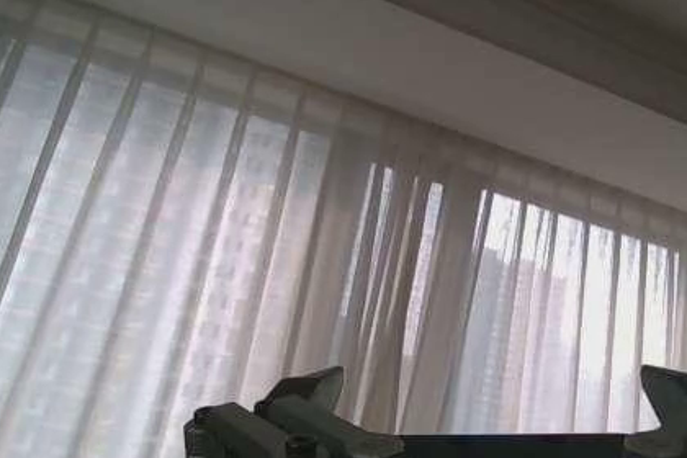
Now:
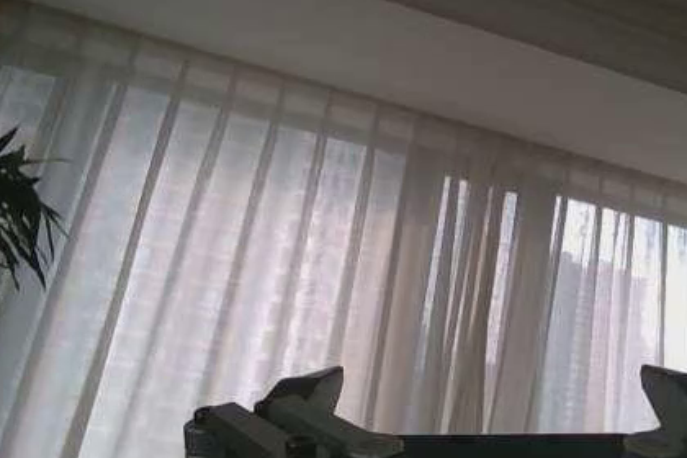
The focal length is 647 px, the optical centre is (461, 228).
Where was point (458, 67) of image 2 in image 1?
[389, 51]
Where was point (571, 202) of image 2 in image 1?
[497, 196]
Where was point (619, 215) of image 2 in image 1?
[543, 212]
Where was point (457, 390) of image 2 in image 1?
[372, 381]
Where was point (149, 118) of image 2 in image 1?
[51, 80]
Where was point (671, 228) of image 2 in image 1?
[592, 227]
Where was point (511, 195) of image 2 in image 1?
[436, 186]
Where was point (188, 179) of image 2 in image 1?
[93, 150]
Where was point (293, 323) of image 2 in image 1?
[207, 309]
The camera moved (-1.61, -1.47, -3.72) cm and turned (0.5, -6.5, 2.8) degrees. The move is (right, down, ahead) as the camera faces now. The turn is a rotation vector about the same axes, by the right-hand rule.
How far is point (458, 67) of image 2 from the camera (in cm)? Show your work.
Same point in image 1: (389, 51)
Lens distortion: small
Corrected for the turn = (389, 51) rotated by (-0.5, 6.5, -2.8) degrees = (454, 60)
Disparity in y = 60 − 67 = -7 px, too small to triangulate
Depth by eye ≈ 215.3 cm
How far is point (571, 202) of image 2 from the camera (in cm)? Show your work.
Same point in image 1: (497, 196)
Lens distortion: small
Corrected for the turn = (497, 196) rotated by (-0.5, 6.5, -2.8) degrees = (570, 198)
Disparity in y = 198 − 202 = -4 px, too small to triangulate
Depth by eye ≈ 291.1 cm
